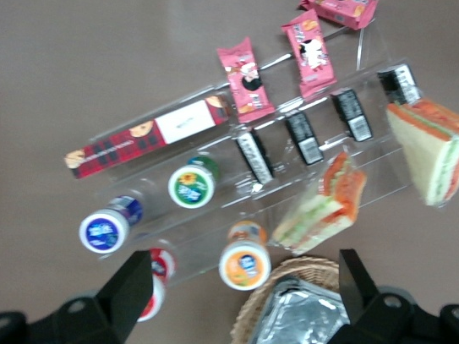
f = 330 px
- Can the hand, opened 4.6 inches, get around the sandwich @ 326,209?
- Yes.
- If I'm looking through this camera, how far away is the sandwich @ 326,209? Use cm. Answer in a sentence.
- The depth of the sandwich @ 326,209 is 33.7 centimeters.
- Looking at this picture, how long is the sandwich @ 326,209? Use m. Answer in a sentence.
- Measured along its longest side, the sandwich @ 326,209 is about 0.139 meters.
